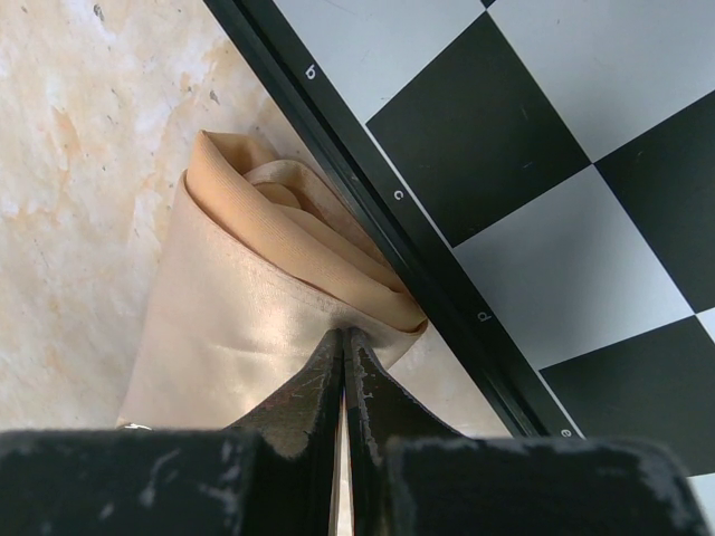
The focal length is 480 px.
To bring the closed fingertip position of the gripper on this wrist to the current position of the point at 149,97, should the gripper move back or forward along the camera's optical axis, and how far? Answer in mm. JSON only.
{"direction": "forward", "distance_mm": 23}

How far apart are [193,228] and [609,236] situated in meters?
0.111

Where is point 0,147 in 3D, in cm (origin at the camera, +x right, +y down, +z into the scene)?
(-17.4, -5.9, 23.3)

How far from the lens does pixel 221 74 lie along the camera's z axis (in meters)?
0.153

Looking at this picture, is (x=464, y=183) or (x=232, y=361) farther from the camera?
(x=232, y=361)

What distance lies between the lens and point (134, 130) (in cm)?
18.2

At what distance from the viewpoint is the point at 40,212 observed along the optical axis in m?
0.238

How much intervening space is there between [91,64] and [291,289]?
0.124m

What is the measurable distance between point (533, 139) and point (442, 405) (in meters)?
0.095

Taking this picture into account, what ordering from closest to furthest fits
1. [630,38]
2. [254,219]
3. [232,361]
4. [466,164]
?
[630,38] → [466,164] → [254,219] → [232,361]

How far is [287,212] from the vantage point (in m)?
0.137

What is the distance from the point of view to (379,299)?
0.132 metres

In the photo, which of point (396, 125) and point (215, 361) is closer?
point (396, 125)

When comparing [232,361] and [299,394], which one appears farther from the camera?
[232,361]

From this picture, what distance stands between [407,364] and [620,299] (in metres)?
0.076

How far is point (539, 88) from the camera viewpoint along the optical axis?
0.092 m

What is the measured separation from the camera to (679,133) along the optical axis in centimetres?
8.3

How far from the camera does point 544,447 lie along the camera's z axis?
33 millimetres

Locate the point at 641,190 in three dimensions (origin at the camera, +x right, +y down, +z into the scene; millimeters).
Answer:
(53, -14, 89)

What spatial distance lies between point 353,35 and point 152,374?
0.540 feet

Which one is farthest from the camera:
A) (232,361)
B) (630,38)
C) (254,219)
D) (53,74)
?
(53,74)

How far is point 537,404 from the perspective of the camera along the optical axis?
0.388ft

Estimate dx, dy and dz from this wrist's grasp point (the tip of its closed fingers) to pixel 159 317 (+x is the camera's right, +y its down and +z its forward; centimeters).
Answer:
(-7.2, -0.3, 3.5)

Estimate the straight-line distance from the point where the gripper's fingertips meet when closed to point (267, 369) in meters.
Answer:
0.031

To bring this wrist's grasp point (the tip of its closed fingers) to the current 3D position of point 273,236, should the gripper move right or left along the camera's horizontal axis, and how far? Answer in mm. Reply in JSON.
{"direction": "left", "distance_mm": 19}

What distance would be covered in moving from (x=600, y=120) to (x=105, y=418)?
307mm

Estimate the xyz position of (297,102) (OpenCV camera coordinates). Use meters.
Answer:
(-0.014, -0.040, 0.117)
